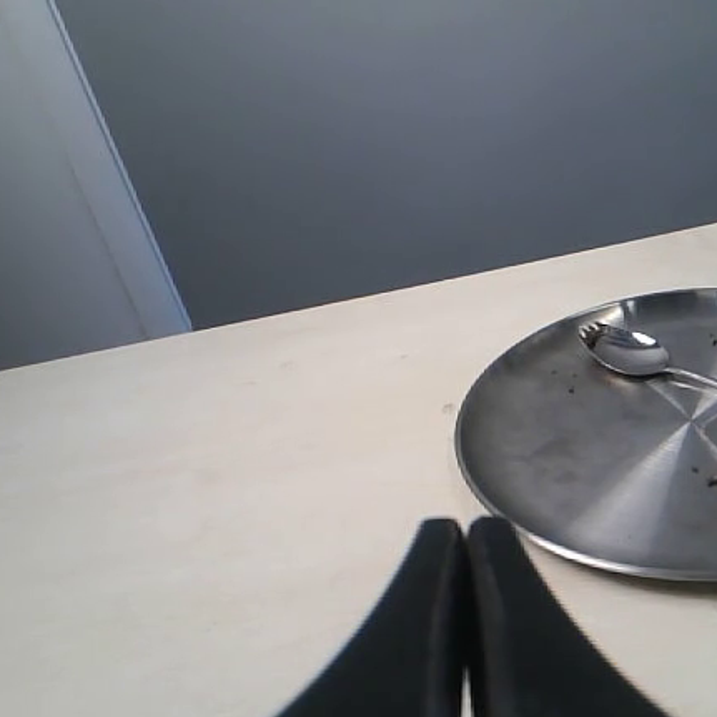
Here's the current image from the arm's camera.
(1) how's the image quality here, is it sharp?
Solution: it's a bit soft and slightly grainy, but the main things are still easy to make out.
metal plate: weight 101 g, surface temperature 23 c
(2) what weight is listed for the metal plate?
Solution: 101 g
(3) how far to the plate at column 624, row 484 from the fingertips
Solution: 32.7 centimeters
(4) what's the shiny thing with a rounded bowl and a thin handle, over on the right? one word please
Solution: spoon
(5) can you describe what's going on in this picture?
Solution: a round metal plate sits on a pale tabletop at the right, partly cut off by the edge of the frame, with a shiny spoon and a few dark specks on it. the dark tips of a gripper poke in from the bottom, and there's a plain grey surface behind the table. the left side of the table is mostly bare.
